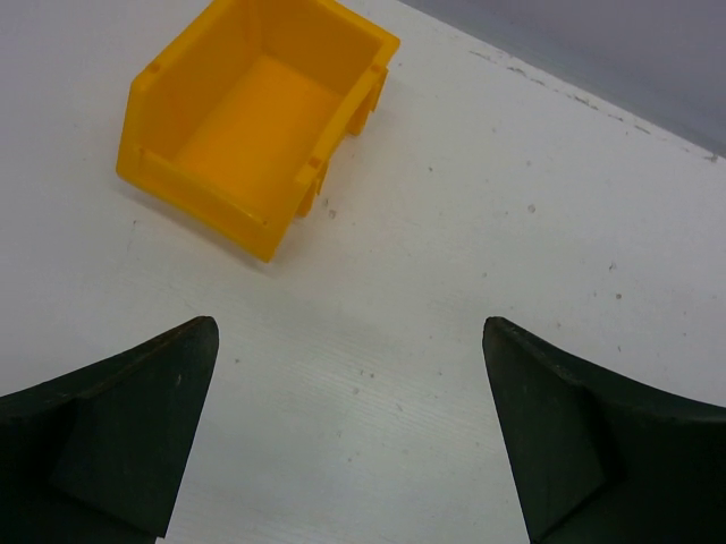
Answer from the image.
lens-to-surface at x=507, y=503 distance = 316 millimetres
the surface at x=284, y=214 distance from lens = 281 millimetres
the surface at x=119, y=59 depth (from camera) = 347 millimetres
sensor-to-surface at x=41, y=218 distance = 299 millimetres
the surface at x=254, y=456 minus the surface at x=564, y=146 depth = -137 millimetres
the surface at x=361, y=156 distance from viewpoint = 371 millimetres
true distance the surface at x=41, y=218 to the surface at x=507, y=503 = 384 millimetres
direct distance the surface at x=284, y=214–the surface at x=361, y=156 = 119 millimetres
